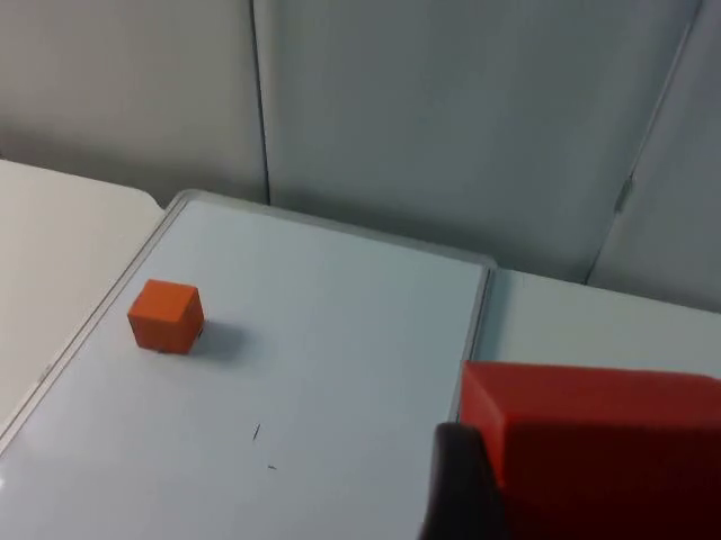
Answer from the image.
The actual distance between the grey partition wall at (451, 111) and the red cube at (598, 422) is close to 64 cm.
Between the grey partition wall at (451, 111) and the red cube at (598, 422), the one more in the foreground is the red cube.
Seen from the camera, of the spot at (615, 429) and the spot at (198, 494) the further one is the spot at (198, 494).
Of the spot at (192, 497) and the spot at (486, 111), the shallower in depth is the spot at (192, 497).
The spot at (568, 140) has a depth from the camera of 68 cm.
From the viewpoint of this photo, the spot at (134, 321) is 65 cm away.
